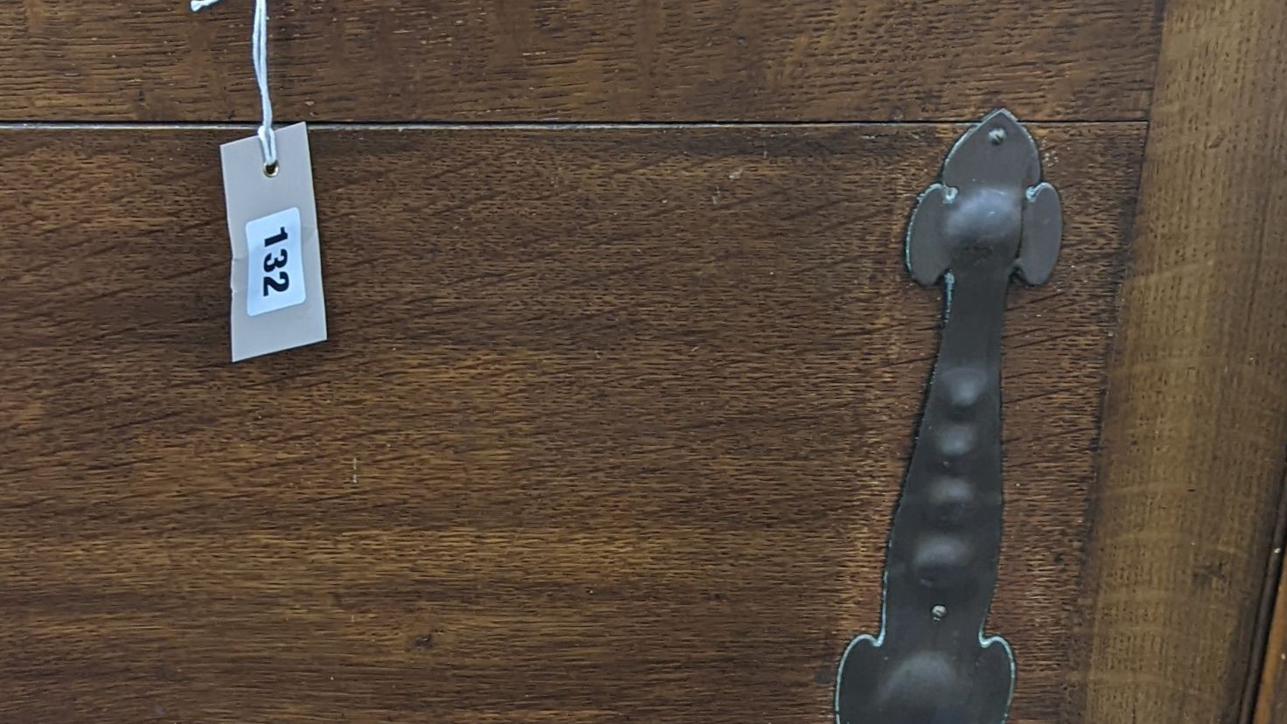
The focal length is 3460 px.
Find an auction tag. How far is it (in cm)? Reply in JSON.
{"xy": [274, 246], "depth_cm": 119.5}
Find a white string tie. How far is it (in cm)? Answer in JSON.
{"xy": [257, 33], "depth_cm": 115.6}
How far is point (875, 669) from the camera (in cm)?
128.8
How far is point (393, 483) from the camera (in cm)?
125.4
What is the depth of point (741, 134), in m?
1.18
